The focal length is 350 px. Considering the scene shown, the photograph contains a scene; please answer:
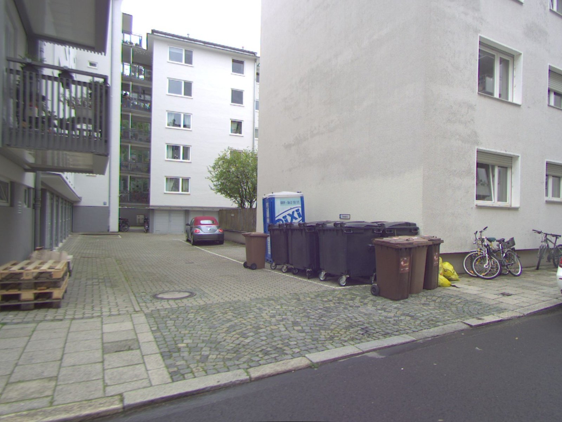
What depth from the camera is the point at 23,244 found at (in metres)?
8.17

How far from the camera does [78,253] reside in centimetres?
1315

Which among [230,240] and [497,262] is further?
[230,240]

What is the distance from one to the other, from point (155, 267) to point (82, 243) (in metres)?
9.36

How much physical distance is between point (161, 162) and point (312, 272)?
2507 cm

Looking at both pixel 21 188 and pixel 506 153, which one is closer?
pixel 21 188

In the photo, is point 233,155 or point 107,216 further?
point 107,216

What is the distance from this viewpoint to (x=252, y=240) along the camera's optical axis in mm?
10404

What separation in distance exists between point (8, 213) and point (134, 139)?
91.7ft

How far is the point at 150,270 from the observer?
9.42 meters

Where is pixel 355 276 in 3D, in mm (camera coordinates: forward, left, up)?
(8239, -1793, -1507)

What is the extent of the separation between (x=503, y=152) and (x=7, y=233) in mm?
11891

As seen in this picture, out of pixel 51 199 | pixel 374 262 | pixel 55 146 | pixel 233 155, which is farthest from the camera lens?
pixel 233 155

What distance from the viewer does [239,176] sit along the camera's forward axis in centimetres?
2091

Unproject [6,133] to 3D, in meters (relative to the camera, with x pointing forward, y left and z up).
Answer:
(4.89, 3.75, 1.01)

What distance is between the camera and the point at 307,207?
12.5m

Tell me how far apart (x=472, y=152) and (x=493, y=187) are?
5.01 ft

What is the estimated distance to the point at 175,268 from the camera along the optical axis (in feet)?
33.5

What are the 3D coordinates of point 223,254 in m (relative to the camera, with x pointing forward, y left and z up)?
(13.80, 2.26, -1.64)

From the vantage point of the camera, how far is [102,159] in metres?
5.91

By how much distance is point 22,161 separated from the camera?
7439 millimetres

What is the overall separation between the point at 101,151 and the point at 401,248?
17.2 ft

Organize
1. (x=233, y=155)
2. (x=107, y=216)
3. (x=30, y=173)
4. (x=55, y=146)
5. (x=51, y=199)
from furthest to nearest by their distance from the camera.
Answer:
(x=107, y=216), (x=233, y=155), (x=51, y=199), (x=30, y=173), (x=55, y=146)
